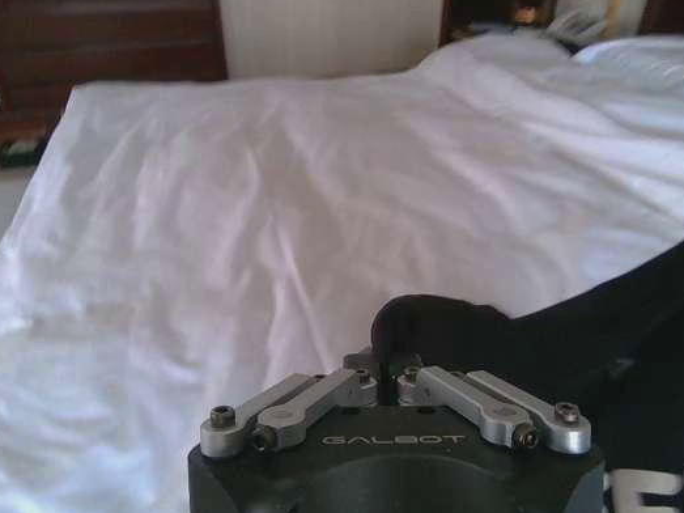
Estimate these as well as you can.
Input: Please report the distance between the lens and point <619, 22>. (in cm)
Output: approx. 207.8 cm
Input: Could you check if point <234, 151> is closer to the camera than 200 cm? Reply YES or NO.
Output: YES
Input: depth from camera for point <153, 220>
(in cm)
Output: approx. 81.9 cm
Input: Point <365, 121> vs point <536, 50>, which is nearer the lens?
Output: point <365, 121>
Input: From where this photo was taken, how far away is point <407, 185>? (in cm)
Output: approx. 91.3 cm
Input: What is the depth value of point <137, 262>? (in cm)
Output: approx. 72.4 cm
